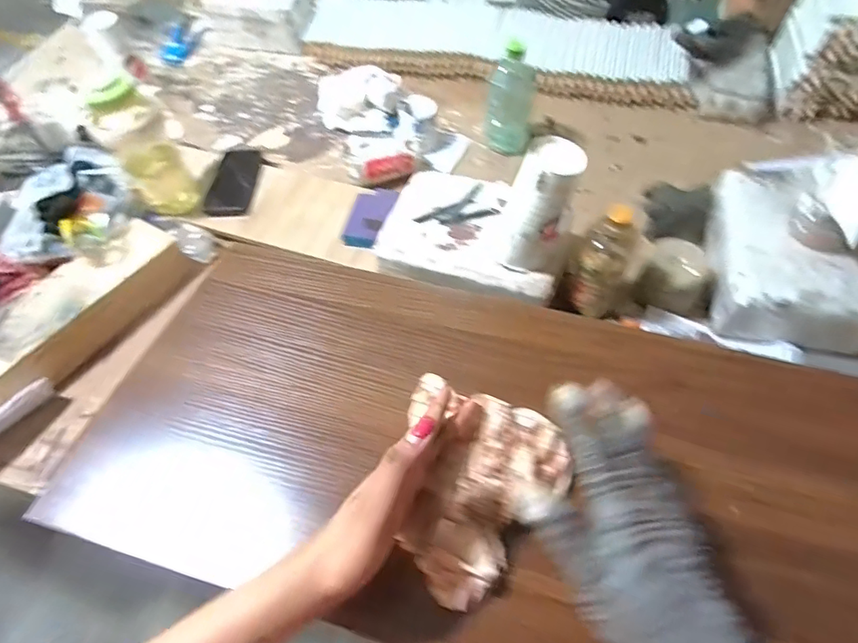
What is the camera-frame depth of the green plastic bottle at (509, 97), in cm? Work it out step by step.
Edge pixels: (518, 40), (503, 154)
True span across the line of sight ~ 21.3 cm
Span in pixels = sqrt((518 - 503)**2 + (154 - 40)**2) = 115 px
Focal length ~ 500 px
Depth = focal length * true span / span in pixels = 500 * 21.3 / 115 = 92.6 cm
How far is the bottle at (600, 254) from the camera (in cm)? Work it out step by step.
Edge pixels: (625, 204), (580, 315)
True span across the line of sight ~ 16.8 cm
Span in pixels = sqrt((625 - 580)**2 + (315 - 204)**2) = 120 px
Depth = focal length * true span / span in pixels = 500 * 16.8 / 120 = 70.0 cm
